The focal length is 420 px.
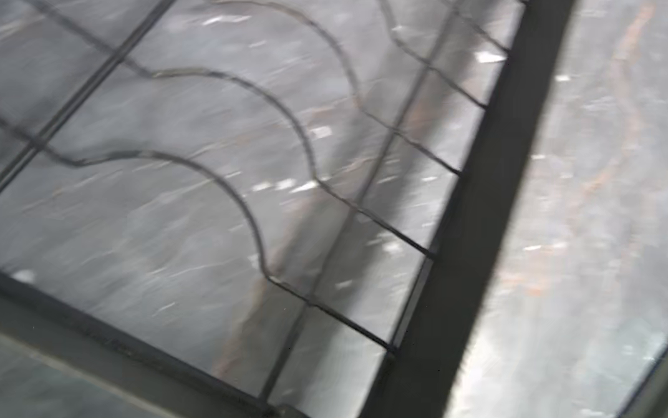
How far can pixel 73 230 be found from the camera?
0.159 m

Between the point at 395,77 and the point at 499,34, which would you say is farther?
the point at 499,34

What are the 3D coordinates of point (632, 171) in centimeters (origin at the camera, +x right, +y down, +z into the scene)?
(19.1, -2.2, 23.6)

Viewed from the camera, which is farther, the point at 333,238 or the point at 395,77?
the point at 395,77

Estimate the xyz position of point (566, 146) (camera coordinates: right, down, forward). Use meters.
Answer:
(0.137, -0.034, 0.224)

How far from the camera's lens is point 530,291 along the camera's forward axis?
19.8 centimetres

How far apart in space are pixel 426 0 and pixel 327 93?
0.258ft

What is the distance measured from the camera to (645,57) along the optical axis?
10.35 inches

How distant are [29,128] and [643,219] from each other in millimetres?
299

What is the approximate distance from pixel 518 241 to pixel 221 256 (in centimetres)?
13.9

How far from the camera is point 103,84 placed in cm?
16.9

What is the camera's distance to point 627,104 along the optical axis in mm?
246

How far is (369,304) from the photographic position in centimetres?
17.6

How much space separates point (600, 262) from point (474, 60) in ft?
0.420

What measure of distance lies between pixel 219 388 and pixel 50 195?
0.267 ft

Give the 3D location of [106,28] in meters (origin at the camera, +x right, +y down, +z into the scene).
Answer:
(-0.080, -0.062, 0.173)

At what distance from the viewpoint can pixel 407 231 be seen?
0.612 ft

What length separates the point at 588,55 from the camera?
0.246 meters

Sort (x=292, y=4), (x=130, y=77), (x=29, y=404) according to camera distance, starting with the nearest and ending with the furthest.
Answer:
(x=29, y=404) < (x=130, y=77) < (x=292, y=4)

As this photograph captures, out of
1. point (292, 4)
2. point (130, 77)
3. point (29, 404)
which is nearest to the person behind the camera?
point (29, 404)

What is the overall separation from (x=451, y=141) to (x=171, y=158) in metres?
0.122

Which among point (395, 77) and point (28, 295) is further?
point (395, 77)

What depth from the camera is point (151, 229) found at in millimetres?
164
